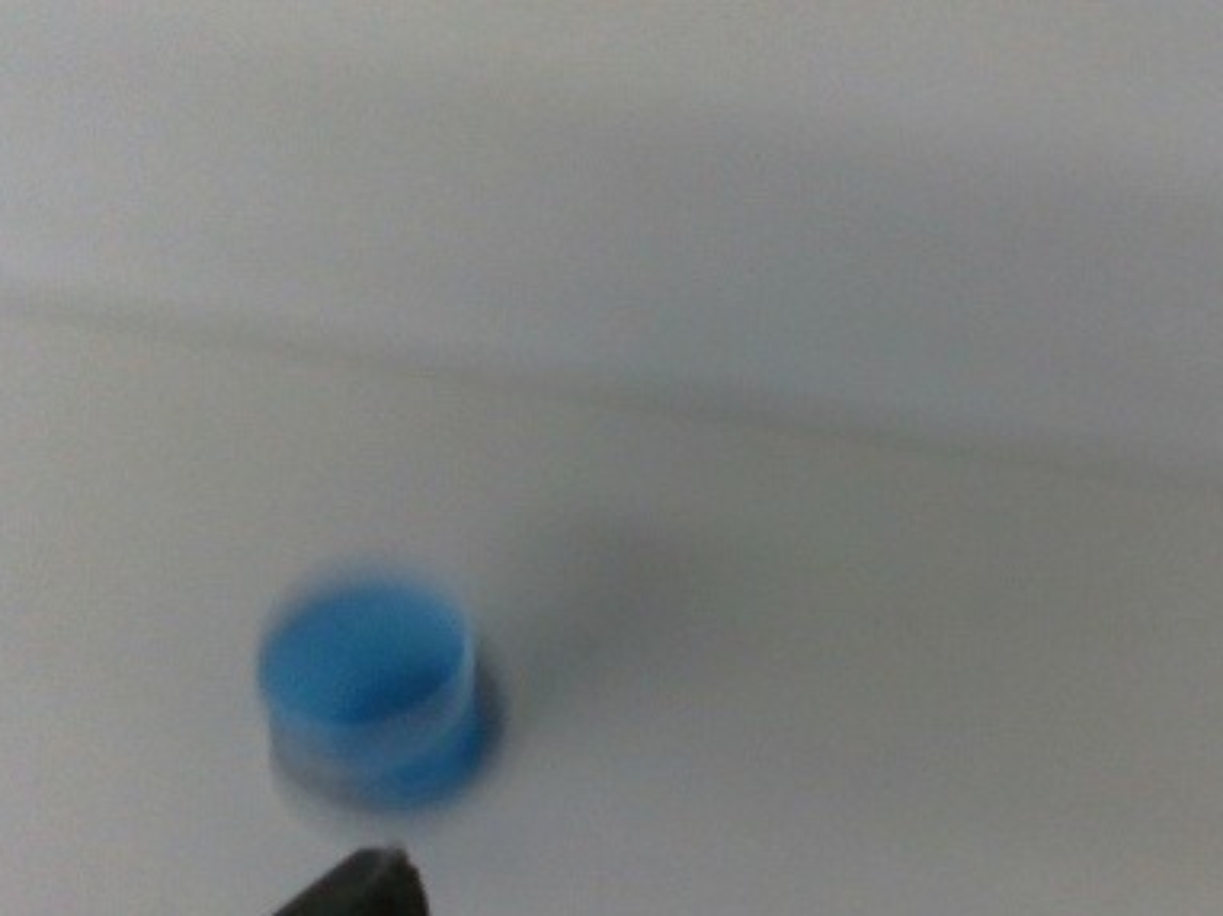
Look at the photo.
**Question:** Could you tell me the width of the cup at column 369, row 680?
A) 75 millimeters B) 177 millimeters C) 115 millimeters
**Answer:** A

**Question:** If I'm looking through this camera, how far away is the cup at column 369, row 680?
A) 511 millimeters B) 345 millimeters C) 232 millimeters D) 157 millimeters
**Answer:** A

